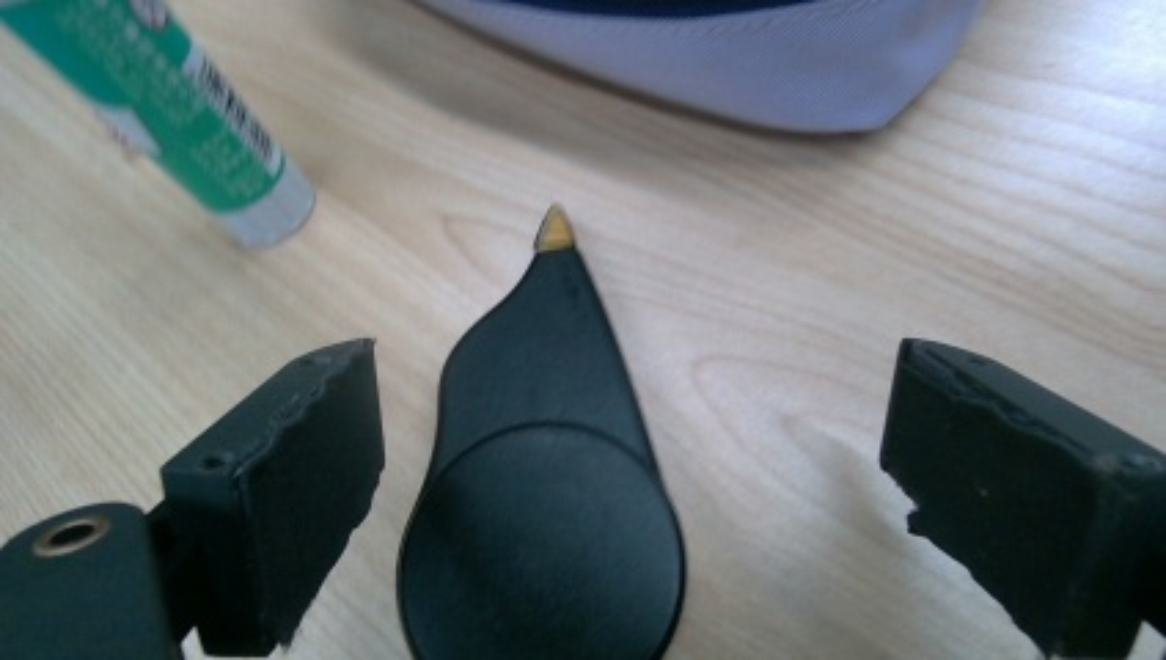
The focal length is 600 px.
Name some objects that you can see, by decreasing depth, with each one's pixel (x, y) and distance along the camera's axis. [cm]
1. white fabric pouch: [807, 64]; 12.4 cm
2. green glue stick: [133, 61]; 11.6 cm
3. black teardrop-shaped tool: [543, 523]; 11.2 cm

